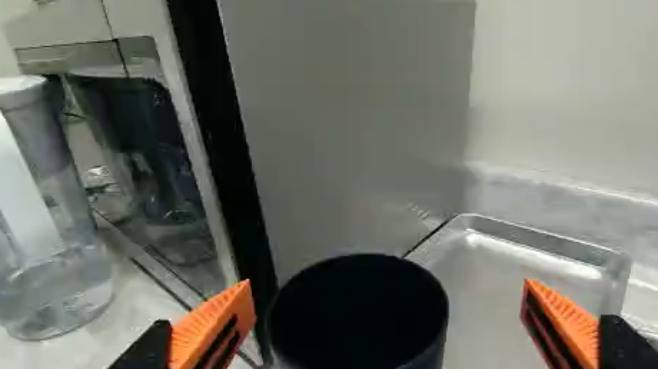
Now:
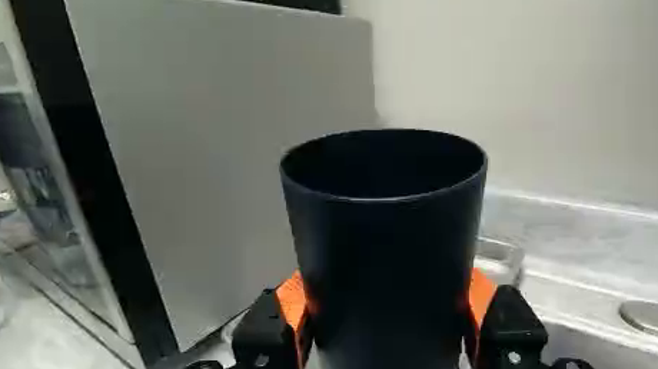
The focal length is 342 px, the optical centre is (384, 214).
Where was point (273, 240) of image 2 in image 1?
[371, 236]
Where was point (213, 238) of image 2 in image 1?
[324, 235]
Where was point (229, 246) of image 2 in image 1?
[335, 243]
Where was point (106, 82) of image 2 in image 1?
[247, 78]
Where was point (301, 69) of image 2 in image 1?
[410, 56]
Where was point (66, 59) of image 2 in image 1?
[213, 55]
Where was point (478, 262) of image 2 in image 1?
[574, 267]
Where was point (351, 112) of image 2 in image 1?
[448, 101]
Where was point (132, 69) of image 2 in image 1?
[269, 64]
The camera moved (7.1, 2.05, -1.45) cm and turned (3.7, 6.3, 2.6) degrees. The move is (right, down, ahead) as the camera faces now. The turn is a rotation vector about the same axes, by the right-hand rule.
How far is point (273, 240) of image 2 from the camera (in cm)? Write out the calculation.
In image 1: (371, 236)
Lens distortion: small
Without the rotation = (371, 236) rotated by (-3.7, -6.3, -2.6) degrees = (334, 260)
Parallax in x = 334 − 273 = 61 px
Pixels from centre = 334 − 384 = -50 px
Depth = (focal length × move right − pixels from centre × move ahead) / parallax = (342 × 7.1 − (-50) × (-1.45)) / 61 = (2428.2 − 72.5) / 61 = 2355.7 / 61 = 38.6 cm
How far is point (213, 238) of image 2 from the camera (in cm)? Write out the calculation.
In image 1: (324, 235)
Lens distortion: small
Without the rotation = (324, 235) rotated by (-3.7, -6.3, -2.6) degrees = (285, 262)
Parallax in x = 285 − 213 = 72 px
Pixels from centre = 285 − 384 = -99 px
Depth = (focal length × move right − pixels from centre × move ahead) / parallax = (342 × 7.1 − (-99) × (-1.45)) / 72 = (2428.2 − 143.55) / 72 = 2284.65 / 72 = 31.7 cm
